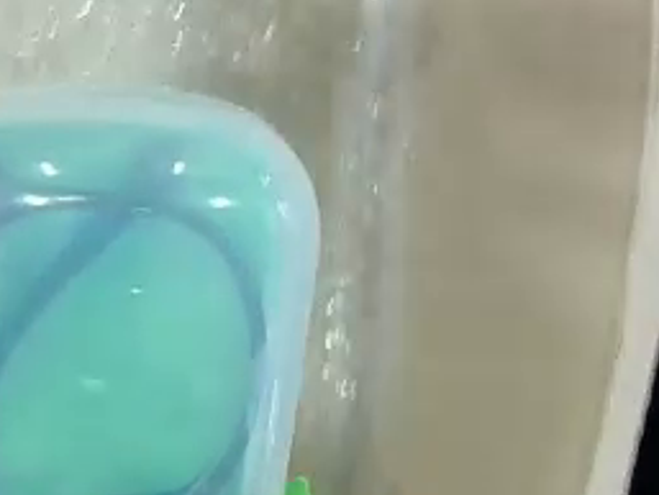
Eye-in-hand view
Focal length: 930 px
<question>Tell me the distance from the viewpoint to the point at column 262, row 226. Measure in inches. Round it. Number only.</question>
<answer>5</answer>
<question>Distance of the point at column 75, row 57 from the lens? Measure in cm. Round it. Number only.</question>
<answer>22</answer>
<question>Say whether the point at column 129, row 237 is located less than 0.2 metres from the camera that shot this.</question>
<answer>Yes</answer>
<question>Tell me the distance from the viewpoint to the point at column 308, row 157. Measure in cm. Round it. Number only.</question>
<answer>25</answer>
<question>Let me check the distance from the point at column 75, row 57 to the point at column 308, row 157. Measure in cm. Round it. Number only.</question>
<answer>7</answer>
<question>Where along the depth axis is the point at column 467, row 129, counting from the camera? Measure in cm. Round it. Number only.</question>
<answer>23</answer>
